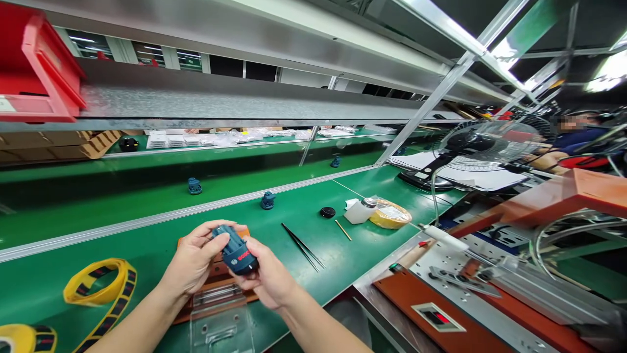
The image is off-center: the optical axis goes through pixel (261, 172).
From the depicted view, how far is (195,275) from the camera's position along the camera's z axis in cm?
20.6

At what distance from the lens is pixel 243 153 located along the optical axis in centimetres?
175.9

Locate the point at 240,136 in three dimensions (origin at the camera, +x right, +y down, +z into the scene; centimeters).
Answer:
(-16.7, -37.8, 121.7)

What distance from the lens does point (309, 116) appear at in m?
0.54

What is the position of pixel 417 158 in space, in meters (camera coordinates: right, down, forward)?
(1.115, -0.144, 1.110)

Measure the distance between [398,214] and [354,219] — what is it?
162mm

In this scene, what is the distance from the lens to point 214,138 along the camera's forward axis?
111.0 centimetres

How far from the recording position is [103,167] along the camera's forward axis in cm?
87.2

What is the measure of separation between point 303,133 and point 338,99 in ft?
2.38

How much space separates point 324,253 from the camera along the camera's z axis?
42.9 cm

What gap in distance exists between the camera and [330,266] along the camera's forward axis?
15.70 inches

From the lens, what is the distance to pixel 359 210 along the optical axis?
49.9cm

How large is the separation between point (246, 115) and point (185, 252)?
0.43 m

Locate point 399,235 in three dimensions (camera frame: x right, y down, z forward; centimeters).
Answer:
(45.6, 27.4, 51.4)

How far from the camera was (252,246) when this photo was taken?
222 millimetres
